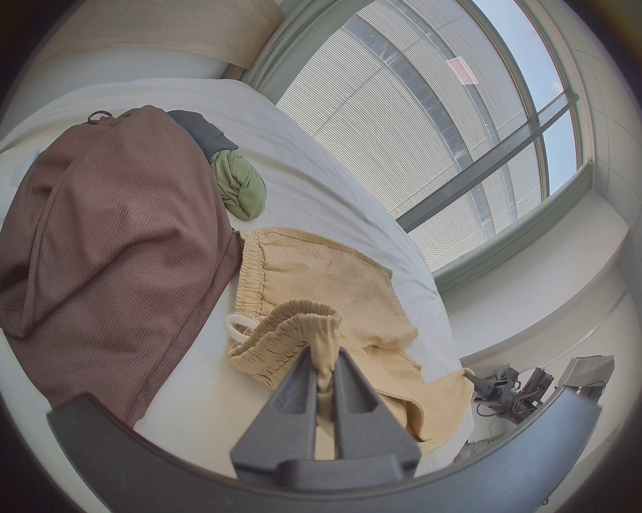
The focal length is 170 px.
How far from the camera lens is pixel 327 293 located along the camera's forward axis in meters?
0.291

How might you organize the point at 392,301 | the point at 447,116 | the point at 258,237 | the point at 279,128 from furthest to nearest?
the point at 447,116 > the point at 279,128 > the point at 392,301 > the point at 258,237

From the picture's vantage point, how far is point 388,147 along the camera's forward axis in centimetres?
105.6

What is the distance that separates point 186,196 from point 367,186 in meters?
1.337

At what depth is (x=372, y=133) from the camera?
997 mm

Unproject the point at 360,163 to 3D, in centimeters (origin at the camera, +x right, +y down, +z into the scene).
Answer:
(28.5, -68.5, 115.6)

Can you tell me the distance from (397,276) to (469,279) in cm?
167.4

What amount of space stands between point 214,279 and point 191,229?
0.198 feet

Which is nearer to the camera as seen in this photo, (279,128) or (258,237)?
(258,237)

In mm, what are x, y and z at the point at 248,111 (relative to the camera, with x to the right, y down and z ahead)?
(-264, -532, 487)

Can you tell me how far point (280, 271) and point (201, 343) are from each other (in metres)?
0.123

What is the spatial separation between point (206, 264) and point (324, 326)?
0.154 metres

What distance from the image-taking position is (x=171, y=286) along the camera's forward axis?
124 millimetres

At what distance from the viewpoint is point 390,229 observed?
0.940 m

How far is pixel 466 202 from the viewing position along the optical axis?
1.184m

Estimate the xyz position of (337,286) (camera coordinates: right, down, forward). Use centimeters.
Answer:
(2.9, 5.4, 31.6)

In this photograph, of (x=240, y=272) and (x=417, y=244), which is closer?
(x=240, y=272)

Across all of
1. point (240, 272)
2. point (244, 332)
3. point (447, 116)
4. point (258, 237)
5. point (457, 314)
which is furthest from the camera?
point (457, 314)

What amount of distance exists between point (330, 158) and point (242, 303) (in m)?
0.949

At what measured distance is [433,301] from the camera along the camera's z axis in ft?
2.872

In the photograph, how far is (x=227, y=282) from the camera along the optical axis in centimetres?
18.4

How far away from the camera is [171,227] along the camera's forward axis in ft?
0.398

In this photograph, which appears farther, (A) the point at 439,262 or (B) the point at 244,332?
(A) the point at 439,262
